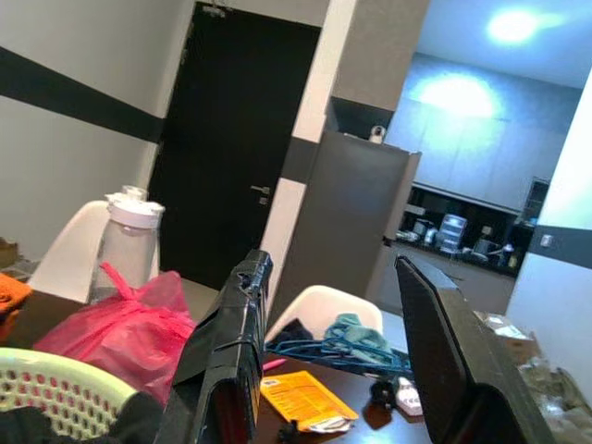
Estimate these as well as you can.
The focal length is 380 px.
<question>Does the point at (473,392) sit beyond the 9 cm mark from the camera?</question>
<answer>nope</answer>
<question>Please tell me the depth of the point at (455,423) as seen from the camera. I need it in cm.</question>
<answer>Close to 6.8 cm.</answer>
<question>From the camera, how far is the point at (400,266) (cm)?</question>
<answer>10.5 cm or so.</answer>
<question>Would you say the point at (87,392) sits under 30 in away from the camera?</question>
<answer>yep</answer>
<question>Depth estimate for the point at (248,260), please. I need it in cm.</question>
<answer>Looks like 10.1 cm.</answer>
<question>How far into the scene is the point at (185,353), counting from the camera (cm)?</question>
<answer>That's 7.3 cm.</answer>
